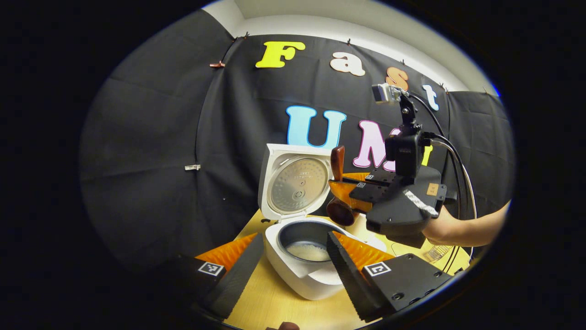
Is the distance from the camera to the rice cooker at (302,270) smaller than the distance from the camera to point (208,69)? Yes
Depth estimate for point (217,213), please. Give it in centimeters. 80.5 centimeters
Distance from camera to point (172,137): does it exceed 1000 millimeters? No
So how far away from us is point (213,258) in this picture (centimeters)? 8.1 centimeters
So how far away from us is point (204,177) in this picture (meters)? 0.762 meters
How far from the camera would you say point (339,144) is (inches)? 30.1 inches
